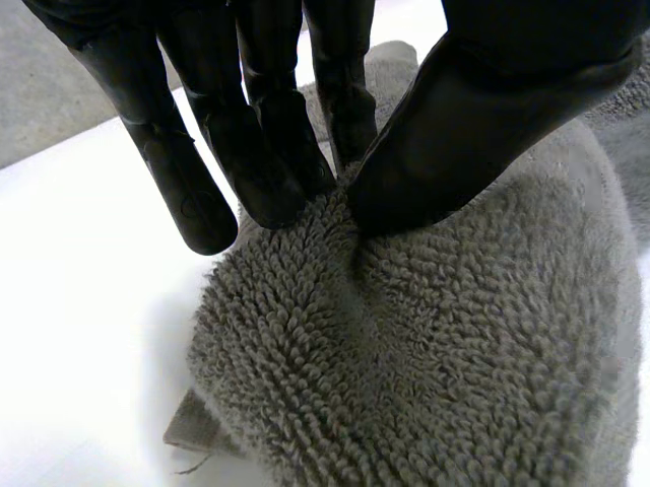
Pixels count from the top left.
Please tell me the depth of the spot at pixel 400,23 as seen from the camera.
In camera coordinates, the spot at pixel 400,23 has a depth of 0.576 m.

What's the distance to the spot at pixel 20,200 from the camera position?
In camera coordinates, the spot at pixel 20,200 has a depth of 0.435 m.

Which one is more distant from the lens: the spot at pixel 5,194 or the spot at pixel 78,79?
Out of the spot at pixel 5,194 and the spot at pixel 78,79, the one further from the camera is the spot at pixel 78,79.

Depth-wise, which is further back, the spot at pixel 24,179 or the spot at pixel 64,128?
Between the spot at pixel 24,179 and the spot at pixel 64,128, the one lying at greater depth is the spot at pixel 64,128.

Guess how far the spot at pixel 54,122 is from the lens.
The spot at pixel 54,122 sits 0.554 m from the camera.

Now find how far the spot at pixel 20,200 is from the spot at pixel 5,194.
The distance of the spot at pixel 5,194 from the spot at pixel 20,200 is about 0.045 m.

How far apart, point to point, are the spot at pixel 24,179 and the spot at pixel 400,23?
The distance from the spot at pixel 24,179 to the spot at pixel 400,23 is 0.542 m.

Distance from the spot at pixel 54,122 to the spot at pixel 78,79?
From the spot at pixel 78,79 to the spot at pixel 54,122 it is 0.069 m.

